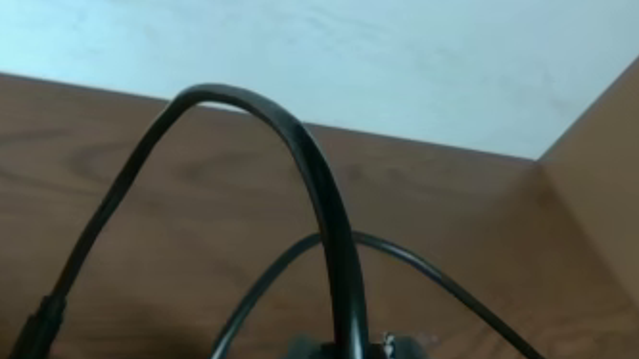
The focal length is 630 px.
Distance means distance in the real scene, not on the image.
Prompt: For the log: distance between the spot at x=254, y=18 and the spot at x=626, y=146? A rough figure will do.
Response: 66 centimeters

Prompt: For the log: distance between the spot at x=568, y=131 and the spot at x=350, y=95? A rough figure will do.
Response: 47 centimeters

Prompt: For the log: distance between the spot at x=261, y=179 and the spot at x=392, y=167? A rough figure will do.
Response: 22 centimeters

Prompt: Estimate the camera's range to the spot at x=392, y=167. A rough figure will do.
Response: 84 centimeters

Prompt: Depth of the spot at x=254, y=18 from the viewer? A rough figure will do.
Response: 64 centimeters

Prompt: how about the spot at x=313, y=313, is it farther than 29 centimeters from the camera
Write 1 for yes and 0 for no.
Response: 1

